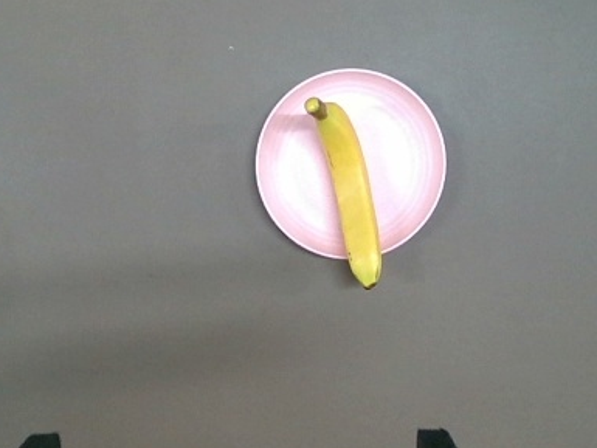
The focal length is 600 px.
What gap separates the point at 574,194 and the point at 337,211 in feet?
0.844

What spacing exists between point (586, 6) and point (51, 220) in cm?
61.8

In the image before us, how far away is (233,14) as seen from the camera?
63.3 cm

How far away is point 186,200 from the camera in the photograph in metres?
0.653

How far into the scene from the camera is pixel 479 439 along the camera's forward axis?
681 millimetres

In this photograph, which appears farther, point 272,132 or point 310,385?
point 310,385

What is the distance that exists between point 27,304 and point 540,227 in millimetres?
573

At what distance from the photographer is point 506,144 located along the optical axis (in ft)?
2.126

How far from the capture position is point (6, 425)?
0.677 meters

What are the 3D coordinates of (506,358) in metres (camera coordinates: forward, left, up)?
(0.672, -0.230, -0.150)

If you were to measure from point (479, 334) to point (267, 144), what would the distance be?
31.3 cm

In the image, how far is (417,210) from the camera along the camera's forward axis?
2.104 feet

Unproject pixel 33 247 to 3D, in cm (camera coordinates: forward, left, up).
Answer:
(65.6, 29.5, -2.6)

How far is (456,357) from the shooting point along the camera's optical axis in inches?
26.43

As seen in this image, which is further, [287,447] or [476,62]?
[287,447]

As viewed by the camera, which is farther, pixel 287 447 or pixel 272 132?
pixel 287 447

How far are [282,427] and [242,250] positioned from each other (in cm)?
20.7

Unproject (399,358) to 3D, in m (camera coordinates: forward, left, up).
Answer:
(0.672, -0.112, -0.150)

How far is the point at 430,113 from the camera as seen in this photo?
62.8cm

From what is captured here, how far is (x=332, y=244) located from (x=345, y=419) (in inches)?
8.00

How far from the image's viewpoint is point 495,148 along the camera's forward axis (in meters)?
0.648
